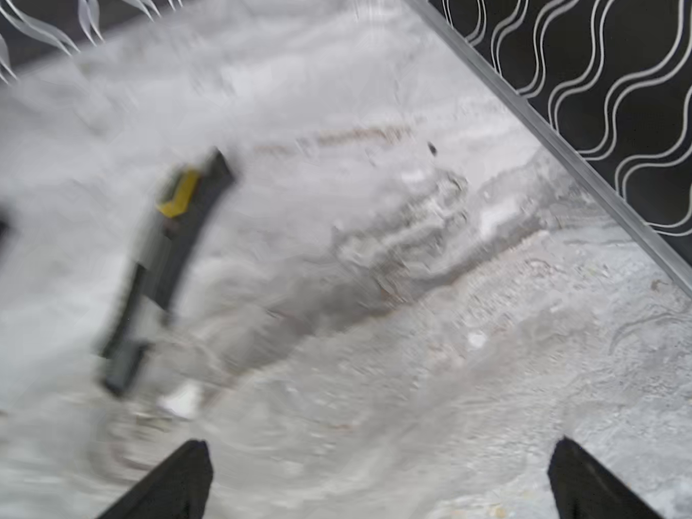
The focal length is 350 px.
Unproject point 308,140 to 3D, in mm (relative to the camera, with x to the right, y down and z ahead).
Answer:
(-27, -86, 274)

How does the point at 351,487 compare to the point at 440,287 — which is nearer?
the point at 351,487

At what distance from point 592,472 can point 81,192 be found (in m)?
0.34

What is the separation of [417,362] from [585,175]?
17.9cm

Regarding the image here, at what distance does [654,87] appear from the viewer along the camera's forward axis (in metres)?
0.18

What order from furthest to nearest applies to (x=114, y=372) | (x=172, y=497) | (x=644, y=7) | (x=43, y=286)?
(x=43, y=286)
(x=114, y=372)
(x=644, y=7)
(x=172, y=497)

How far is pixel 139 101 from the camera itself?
30.8 cm

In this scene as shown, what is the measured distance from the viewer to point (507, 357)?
0.20 m

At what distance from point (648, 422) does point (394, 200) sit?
0.20m

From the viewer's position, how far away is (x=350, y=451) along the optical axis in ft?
0.63

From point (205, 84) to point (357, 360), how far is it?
0.25 metres

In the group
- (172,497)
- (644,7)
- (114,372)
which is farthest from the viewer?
(114,372)

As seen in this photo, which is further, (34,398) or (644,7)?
(34,398)

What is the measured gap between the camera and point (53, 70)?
1.102 ft

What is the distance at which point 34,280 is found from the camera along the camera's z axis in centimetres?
25.8

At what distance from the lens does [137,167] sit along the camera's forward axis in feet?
0.93

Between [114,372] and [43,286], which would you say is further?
[43,286]

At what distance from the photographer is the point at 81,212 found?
274 mm

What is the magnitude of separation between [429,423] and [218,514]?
122mm

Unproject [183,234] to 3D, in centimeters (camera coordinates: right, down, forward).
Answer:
(-10.3, -1.5, 23.8)

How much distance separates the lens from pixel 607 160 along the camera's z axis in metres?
0.23

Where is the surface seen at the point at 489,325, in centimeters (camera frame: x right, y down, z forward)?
(9.1, 3.9, 20.6)

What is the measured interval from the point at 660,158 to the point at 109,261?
370mm
